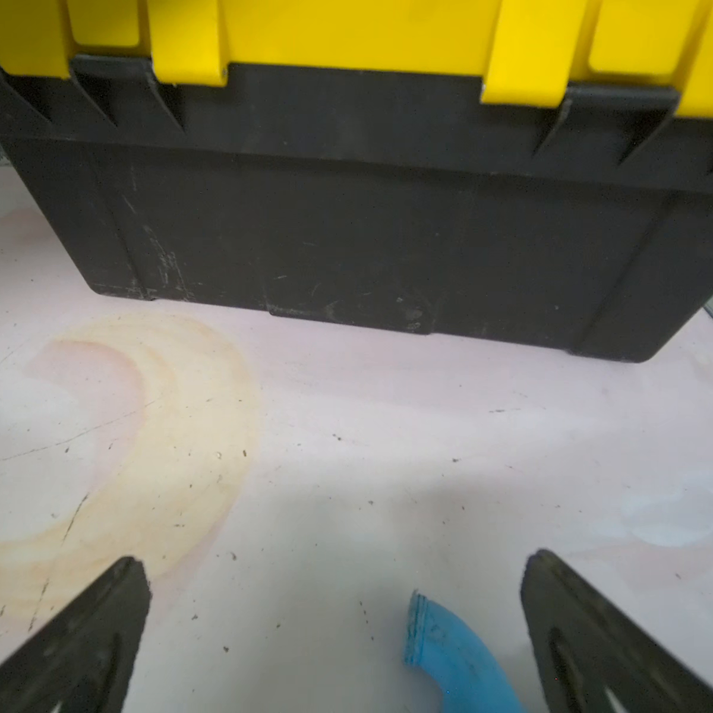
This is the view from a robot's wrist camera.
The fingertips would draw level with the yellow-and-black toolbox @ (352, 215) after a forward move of 4.7 in.
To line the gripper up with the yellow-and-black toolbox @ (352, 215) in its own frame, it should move 0.3 in right and 2.3 in up.
